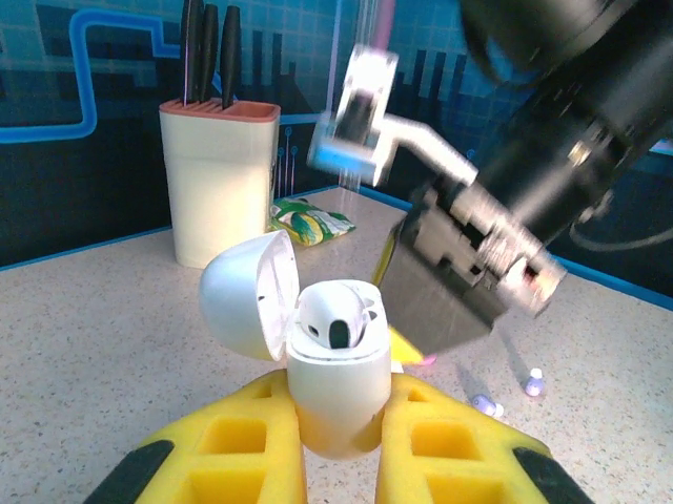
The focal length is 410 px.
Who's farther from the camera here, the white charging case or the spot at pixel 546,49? the spot at pixel 546,49
